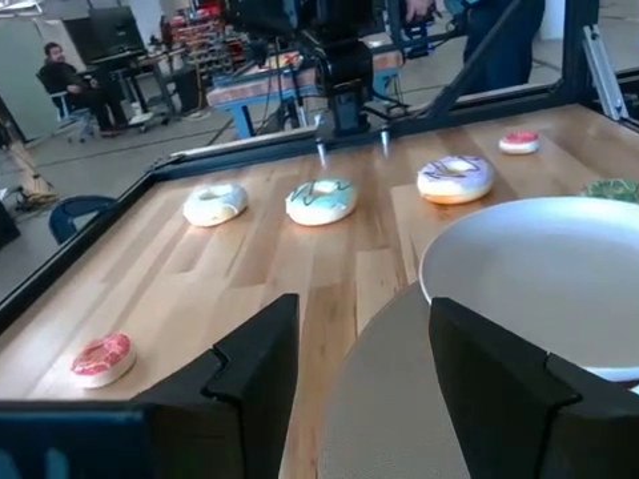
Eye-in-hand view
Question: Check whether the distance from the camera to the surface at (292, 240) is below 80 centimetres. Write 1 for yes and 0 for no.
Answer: 1

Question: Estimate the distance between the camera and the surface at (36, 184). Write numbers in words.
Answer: Three hundred seventy-six centimetres.

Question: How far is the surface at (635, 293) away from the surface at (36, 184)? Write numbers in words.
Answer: Four hundred forty centimetres.

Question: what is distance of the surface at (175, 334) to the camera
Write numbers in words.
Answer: Thirty-eight centimetres.

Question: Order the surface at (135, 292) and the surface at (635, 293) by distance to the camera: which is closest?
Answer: The surface at (635, 293).

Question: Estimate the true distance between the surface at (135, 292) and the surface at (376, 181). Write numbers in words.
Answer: Thirty-two centimetres.

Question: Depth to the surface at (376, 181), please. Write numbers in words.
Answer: Fifty-eight centimetres.

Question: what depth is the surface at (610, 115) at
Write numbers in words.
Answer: Fifty-seven centimetres.

